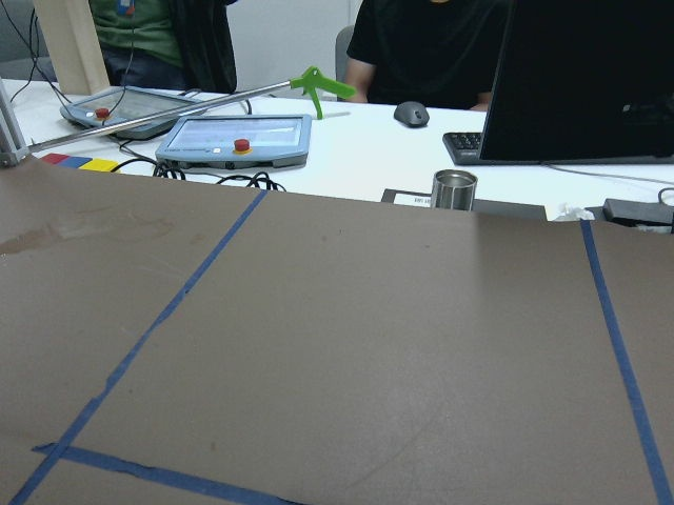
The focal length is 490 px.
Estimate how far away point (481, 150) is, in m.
0.642
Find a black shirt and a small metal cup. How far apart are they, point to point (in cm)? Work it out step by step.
Black shirt: pixel (434, 52), depth: about 133.7 cm
Small metal cup: pixel (453, 184), depth: about 63.2 cm
Gap in the image plane: about 47.4 cm
Depth gap = 133.7 - 63.2 = 70.5 cm
Straight-line distance = sqrt(gap in the image plane^2 + depth gap^2) = sqrt(47.4^2 + 70.5^2) = 85.0 cm
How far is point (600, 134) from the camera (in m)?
0.635
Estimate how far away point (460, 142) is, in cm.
100.9
